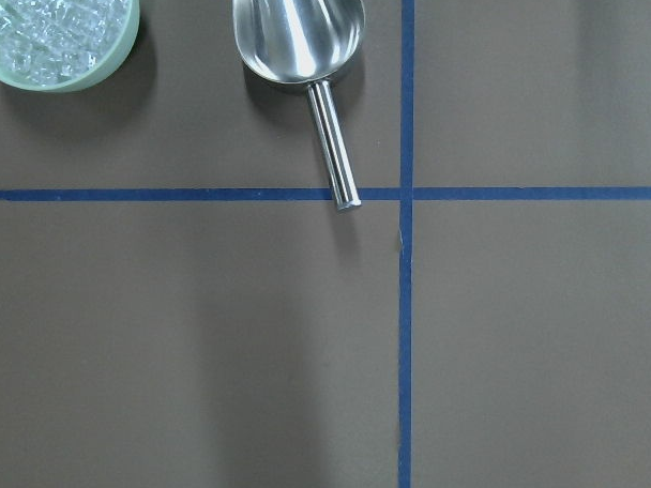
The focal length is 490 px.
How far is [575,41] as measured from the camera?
0.39 m

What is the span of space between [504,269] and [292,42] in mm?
240

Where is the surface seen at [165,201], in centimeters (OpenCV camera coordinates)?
(-13.2, -3.5, 40.6)

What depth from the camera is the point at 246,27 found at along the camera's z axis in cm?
37.0

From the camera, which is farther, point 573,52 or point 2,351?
point 2,351

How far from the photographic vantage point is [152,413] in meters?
0.41

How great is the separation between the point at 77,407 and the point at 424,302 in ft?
0.98

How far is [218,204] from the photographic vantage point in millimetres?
404

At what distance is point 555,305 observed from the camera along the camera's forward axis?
390mm

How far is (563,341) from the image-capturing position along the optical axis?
39.0 cm

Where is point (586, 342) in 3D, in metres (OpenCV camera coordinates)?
(0.204, 0.078, 0.389)

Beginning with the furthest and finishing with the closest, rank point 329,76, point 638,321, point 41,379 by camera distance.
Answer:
point 41,379
point 638,321
point 329,76

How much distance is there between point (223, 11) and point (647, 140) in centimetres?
35.2

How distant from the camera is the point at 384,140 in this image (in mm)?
396

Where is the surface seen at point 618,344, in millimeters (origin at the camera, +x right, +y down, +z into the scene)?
(228, 78, 388)

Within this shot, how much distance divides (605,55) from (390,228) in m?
0.21

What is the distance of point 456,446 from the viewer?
0.40m

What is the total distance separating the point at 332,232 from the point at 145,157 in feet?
0.55

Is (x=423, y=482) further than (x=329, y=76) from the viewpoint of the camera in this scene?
Yes

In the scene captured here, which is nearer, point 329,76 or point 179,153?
point 329,76

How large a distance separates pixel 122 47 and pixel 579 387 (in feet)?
1.42

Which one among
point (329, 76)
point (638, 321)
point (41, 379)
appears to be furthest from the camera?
point (41, 379)

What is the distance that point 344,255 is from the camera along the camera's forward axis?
0.40 metres
